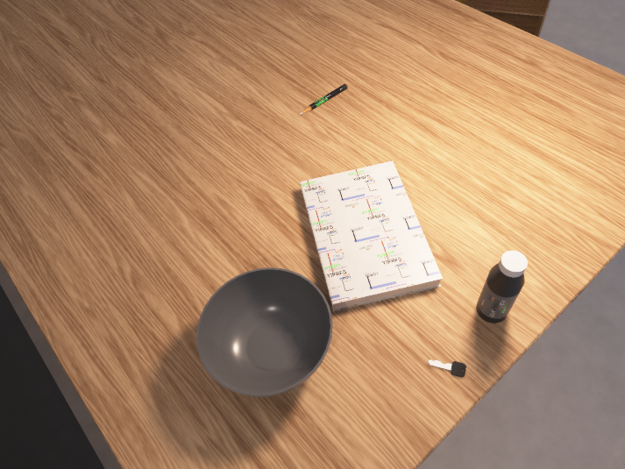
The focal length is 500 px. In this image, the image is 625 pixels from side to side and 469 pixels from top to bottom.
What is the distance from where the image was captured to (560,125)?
2.917 feet

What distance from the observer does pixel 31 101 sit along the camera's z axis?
1073 millimetres

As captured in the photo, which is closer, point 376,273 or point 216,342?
point 216,342

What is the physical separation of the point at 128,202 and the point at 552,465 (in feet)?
3.964

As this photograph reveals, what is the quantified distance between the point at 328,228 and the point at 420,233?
0.141 metres

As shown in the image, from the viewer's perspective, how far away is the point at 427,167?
2.828 feet

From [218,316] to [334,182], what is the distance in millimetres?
298

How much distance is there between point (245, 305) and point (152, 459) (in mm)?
231

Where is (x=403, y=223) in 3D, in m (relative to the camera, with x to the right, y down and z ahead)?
(0.141, -0.018, 0.772)

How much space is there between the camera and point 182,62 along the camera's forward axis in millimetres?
1100

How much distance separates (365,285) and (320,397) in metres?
0.168

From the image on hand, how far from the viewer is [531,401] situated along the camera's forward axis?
1.365m

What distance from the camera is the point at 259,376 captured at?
0.671 meters

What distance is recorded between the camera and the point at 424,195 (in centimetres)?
82.8

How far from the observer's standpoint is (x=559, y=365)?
1415 millimetres

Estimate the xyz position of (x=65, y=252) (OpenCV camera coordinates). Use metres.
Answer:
(-0.416, 0.031, 0.829)

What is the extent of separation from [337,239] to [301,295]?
0.115 metres

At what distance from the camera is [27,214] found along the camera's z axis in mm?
887

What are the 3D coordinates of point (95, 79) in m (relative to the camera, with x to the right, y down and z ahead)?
(-0.482, -0.344, 1.096)
